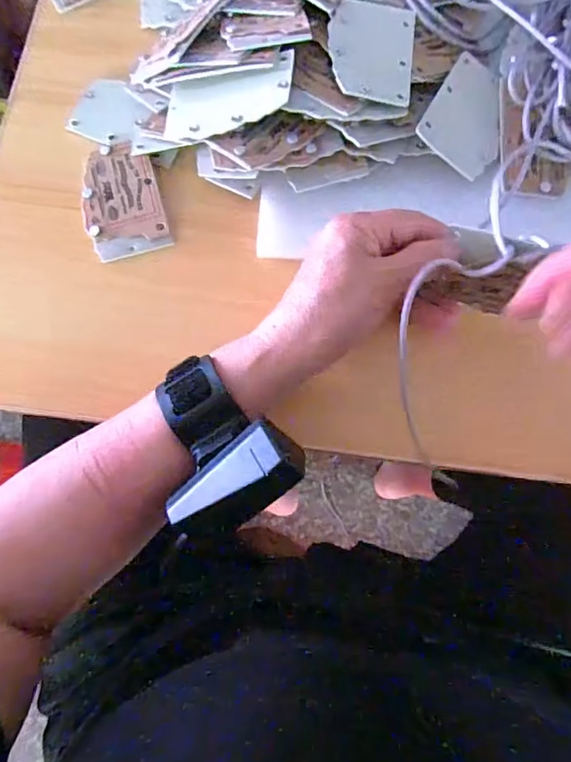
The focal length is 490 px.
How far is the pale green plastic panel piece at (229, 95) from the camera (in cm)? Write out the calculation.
Edges: (166, 118), (292, 80)
Physical size ≈ 8.4 cm
Size in pixels = sqrt((292 - 166)^2 + (118 - 80)^2) = 132 px
Depth = focal length * physical size / size in pixels = 490 * 8.4 / 132 = 31.2 cm
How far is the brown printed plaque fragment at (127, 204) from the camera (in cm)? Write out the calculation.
Edges: (108, 149), (137, 256)
Physical size ≈ 7.7 cm
Size in pixels = sqrt((137 - 108)^2 + (256 - 149)^2) = 111 px
Depth = focal length * physical size / size in pixels = 490 * 7.7 / 111 = 34.0 cm
